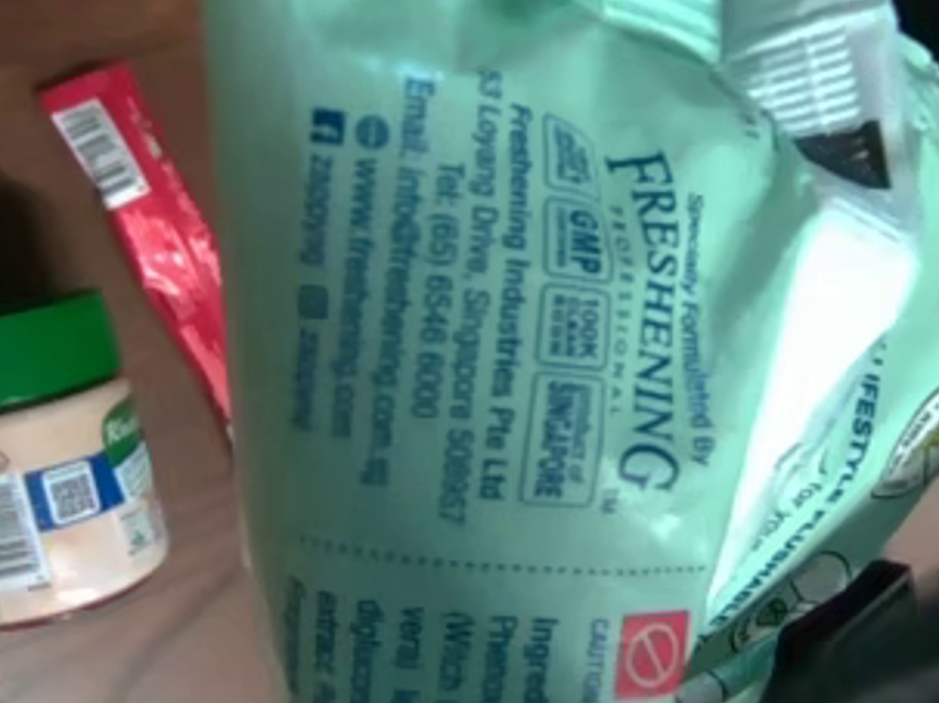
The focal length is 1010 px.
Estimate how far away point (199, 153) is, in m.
0.35
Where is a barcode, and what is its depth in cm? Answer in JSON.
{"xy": [88, 125], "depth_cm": 31.9}
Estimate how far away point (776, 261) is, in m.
0.07
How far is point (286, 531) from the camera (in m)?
0.07
